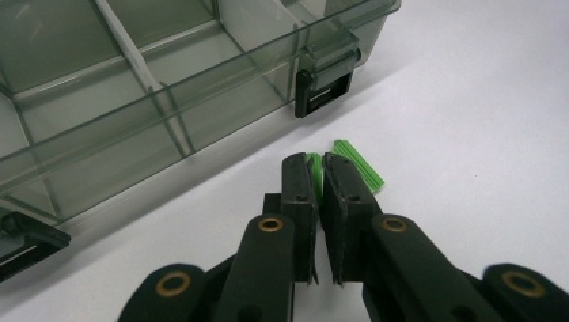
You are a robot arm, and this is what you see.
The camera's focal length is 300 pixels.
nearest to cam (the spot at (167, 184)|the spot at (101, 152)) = the spot at (101, 152)
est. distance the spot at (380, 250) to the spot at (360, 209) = 0.012m
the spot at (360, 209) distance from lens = 0.071m
